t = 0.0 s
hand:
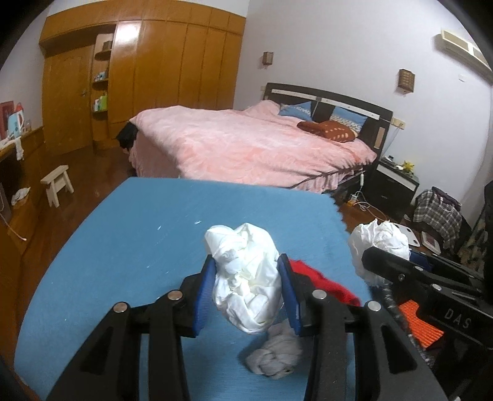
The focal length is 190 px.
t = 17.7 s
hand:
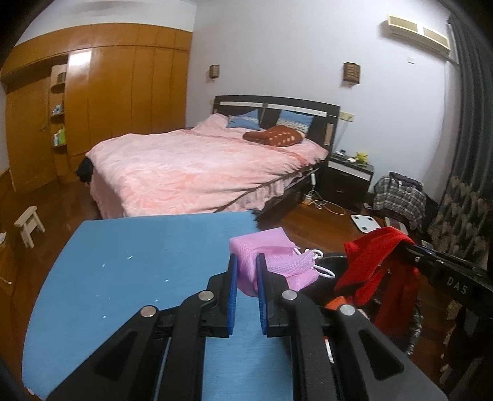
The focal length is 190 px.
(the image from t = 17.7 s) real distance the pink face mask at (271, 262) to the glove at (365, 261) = 0.10 metres
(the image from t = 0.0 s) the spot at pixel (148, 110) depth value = 1.36 metres
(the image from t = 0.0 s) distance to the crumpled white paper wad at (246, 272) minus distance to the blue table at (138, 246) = -0.17 metres
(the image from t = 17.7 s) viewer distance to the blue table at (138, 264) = 0.37 metres
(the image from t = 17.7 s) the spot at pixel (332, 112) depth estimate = 1.77 metres
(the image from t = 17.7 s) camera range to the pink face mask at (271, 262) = 0.13 metres
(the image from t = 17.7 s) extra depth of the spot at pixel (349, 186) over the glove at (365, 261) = 1.52 metres
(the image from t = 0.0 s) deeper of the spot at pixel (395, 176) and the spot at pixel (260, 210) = The spot at pixel (395, 176)
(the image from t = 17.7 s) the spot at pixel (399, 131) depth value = 1.40 metres
